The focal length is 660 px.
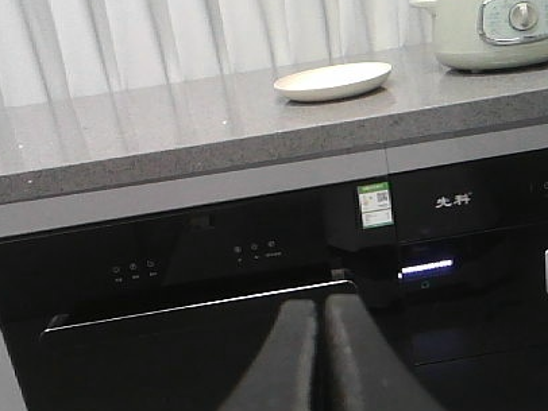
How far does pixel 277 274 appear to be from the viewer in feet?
3.28

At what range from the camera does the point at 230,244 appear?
3.218ft

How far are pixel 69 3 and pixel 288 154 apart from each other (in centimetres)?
82.6

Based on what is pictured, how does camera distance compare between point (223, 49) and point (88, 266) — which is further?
point (223, 49)

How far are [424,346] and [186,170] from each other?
0.45 meters

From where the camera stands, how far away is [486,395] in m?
1.07

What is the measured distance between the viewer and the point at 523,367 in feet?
3.44

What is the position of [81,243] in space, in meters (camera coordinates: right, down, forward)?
(-0.272, 0.053, 0.979)

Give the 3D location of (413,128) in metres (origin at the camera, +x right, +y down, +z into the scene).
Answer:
(0.191, -0.105, 0.907)

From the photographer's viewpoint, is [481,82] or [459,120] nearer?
[459,120]

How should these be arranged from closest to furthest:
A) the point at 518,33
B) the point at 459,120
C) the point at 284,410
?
the point at 284,410 < the point at 459,120 < the point at 518,33

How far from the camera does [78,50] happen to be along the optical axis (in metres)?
1.53

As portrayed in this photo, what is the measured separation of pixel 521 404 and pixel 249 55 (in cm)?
91.9

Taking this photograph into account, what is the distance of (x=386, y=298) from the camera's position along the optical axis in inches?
39.67

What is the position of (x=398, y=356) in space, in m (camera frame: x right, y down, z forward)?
(0.193, 0.235, 1.042)

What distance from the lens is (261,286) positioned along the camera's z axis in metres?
0.99

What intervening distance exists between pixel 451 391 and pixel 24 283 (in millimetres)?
665

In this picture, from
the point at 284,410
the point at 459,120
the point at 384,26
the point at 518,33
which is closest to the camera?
the point at 284,410

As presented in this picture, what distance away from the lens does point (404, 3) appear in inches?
57.44

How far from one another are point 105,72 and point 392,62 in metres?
0.67

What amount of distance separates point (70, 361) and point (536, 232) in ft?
2.34

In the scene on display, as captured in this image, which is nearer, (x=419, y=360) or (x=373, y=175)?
(x=373, y=175)

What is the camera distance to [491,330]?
102.7 cm
